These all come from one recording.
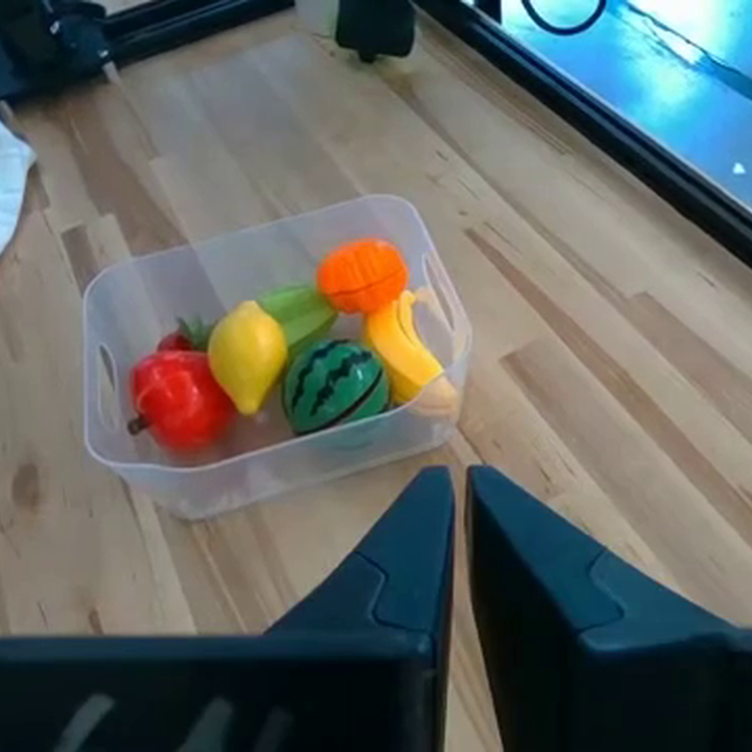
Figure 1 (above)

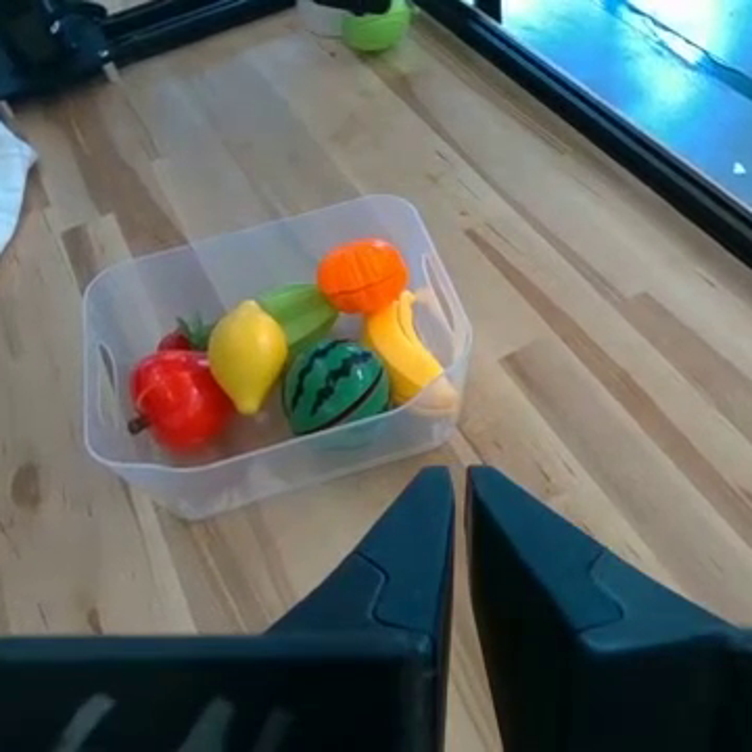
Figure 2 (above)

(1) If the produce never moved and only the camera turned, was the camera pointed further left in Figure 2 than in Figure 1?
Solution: no
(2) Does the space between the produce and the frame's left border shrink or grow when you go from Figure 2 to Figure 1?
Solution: grow
